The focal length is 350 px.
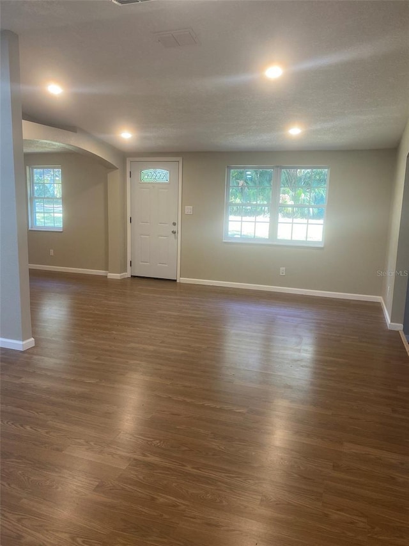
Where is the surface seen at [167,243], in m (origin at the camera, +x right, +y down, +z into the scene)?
(-0.69, -0.55, 6.49)

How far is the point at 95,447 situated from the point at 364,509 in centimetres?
137

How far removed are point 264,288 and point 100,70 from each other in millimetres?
3965

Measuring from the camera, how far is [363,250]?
5.40 m

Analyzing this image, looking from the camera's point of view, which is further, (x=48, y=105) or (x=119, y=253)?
(x=119, y=253)

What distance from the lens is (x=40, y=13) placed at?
267cm

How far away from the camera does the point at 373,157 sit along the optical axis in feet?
17.1

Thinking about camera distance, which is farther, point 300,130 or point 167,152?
point 167,152

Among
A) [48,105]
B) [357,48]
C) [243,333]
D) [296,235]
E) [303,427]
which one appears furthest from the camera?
[296,235]

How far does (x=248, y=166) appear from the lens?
5855 mm

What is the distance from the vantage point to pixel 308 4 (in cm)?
237

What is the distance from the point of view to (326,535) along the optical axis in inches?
55.8

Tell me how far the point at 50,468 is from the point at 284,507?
1.16 meters

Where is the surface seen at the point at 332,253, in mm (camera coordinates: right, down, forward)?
(2049, -307, 5543)

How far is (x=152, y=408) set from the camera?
2.30 meters

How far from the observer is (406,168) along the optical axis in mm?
3840

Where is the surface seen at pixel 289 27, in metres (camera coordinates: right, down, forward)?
(0.64, -1.85, 2.62)

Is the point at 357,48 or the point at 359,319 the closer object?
the point at 357,48

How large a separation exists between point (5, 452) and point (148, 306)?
2970 mm

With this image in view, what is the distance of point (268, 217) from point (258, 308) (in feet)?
5.97

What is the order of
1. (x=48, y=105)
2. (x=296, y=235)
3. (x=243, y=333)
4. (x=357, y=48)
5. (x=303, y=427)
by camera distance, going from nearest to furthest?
(x=303, y=427), (x=357, y=48), (x=243, y=333), (x=48, y=105), (x=296, y=235)

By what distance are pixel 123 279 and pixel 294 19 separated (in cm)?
507

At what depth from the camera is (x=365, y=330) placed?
404 cm
